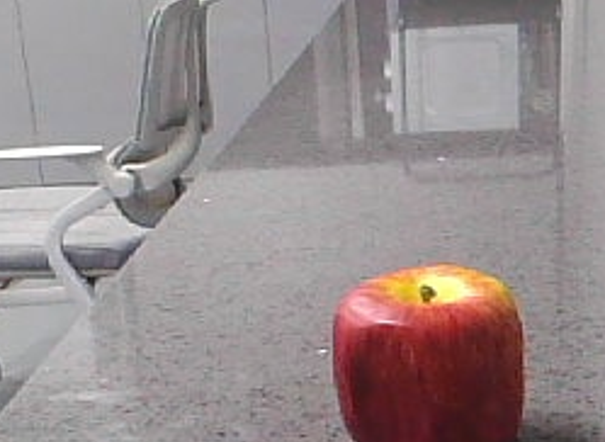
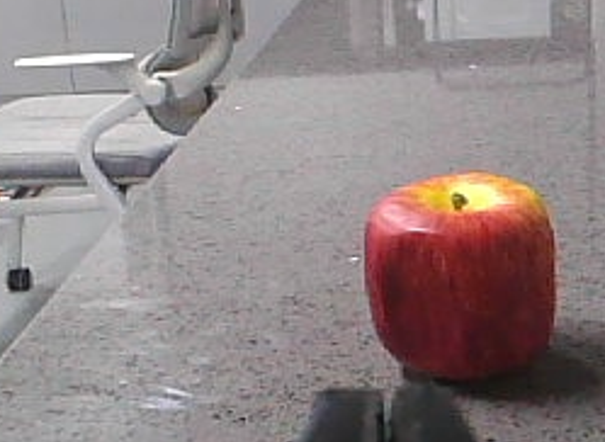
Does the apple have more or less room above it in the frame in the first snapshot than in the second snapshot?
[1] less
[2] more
2
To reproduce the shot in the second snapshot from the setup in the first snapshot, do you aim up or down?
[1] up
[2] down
2
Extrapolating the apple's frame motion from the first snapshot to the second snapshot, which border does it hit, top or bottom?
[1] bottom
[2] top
2
